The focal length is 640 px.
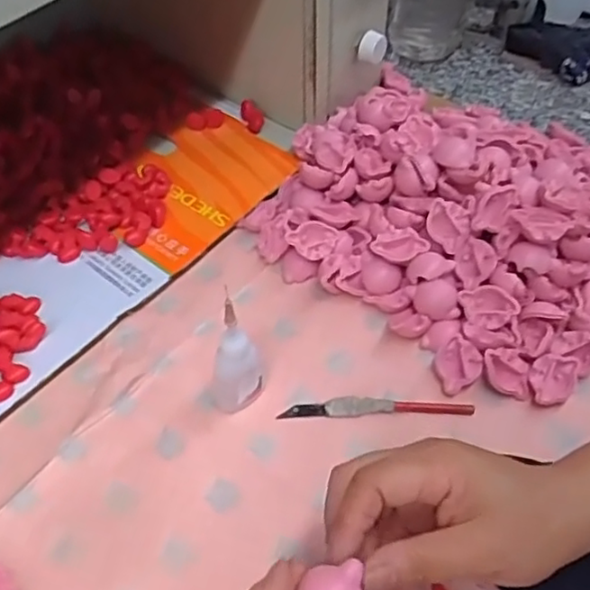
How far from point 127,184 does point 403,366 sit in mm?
255

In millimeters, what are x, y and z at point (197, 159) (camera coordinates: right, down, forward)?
(-82, -113, 531)

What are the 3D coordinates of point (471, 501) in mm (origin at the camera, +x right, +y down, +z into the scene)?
(76, 89, 280)

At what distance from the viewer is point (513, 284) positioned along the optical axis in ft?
1.382

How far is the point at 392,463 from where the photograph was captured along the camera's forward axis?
289 mm

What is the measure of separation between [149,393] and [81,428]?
47mm

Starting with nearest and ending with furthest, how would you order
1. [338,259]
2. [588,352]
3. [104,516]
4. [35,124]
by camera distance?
[104,516] < [588,352] < [338,259] < [35,124]

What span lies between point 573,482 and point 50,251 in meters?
0.373

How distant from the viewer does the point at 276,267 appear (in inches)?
18.58

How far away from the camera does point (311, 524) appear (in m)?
0.353

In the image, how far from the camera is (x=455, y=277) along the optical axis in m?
0.438

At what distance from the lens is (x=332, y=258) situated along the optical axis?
456 mm

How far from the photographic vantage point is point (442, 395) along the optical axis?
0.411 meters

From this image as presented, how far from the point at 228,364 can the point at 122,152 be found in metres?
0.244

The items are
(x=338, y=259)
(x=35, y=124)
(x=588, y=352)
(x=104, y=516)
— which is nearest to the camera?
(x=104, y=516)

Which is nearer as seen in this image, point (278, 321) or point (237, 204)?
point (278, 321)

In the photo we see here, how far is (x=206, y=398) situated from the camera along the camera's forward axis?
40.5cm

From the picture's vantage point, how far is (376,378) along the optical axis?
1.398 feet

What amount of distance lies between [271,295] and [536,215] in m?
0.186

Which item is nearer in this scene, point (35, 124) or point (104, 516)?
point (104, 516)

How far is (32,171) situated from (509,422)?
40.1cm

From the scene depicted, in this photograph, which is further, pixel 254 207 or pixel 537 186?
pixel 254 207

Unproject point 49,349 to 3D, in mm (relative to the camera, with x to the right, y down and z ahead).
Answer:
(-163, 36, 416)
